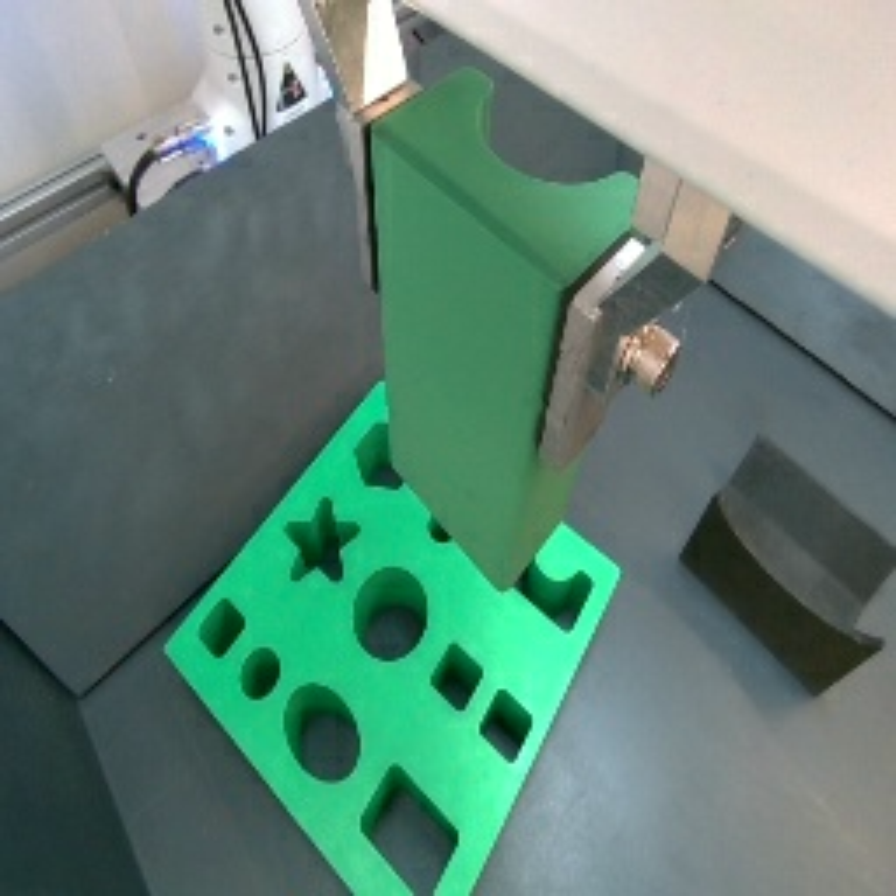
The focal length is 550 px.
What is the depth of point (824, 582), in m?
0.426
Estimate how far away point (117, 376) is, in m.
0.379
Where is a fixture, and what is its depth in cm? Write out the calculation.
Position in the image: (792, 561)
Endpoints: (742, 618), (849, 512)
Size in the image = sqrt((849 - 742)^2 + (618 - 512)^2) = 151 px
Real size ≈ 11.3 cm
Depth = focal length * real size / size in the image = 550 * 11.3 / 151 = 41.2 cm
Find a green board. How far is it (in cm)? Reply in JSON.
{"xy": [264, 596], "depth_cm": 38.0}
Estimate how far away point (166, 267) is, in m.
0.400
